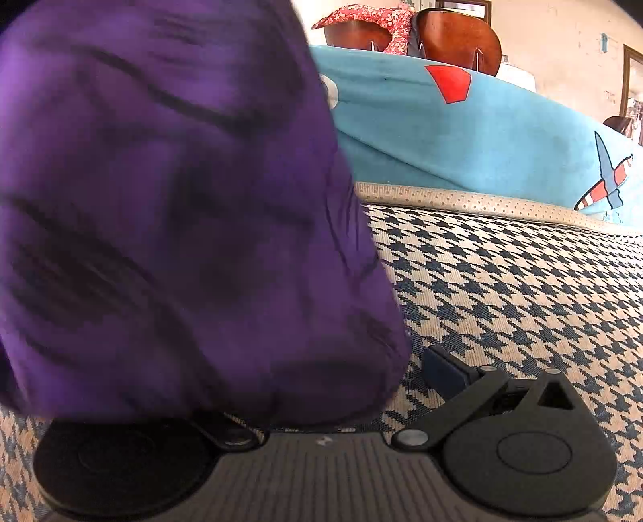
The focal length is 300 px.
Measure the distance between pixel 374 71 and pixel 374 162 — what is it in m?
0.107

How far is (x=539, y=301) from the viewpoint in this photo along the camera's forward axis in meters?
0.179

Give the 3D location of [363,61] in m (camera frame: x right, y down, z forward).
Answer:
(0.043, -0.239, 0.264)

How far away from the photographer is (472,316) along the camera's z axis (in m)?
0.170

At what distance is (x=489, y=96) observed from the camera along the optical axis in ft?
0.881

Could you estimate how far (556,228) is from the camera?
0.908 ft

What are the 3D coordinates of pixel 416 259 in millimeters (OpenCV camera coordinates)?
(67, -14, 211)

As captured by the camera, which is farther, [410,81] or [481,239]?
[410,81]

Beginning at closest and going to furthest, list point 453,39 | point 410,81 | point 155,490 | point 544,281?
1. point 155,490
2. point 544,281
3. point 410,81
4. point 453,39

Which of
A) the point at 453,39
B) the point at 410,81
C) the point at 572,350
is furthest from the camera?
the point at 453,39

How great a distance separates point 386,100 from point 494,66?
829 mm

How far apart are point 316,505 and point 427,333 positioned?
0.434ft

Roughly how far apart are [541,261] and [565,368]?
11.8cm

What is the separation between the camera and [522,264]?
0.212 meters

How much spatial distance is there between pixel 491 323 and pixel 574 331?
7.6cm

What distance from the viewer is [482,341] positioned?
155 mm

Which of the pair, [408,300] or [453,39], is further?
[453,39]

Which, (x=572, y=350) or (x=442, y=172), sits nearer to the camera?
(x=572, y=350)

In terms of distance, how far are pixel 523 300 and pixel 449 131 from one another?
0.208 meters

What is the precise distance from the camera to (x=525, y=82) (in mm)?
928

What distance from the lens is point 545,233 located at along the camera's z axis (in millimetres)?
261

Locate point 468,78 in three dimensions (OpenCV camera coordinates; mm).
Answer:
(171, -237, 265)

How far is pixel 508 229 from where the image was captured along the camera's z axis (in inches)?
10.26
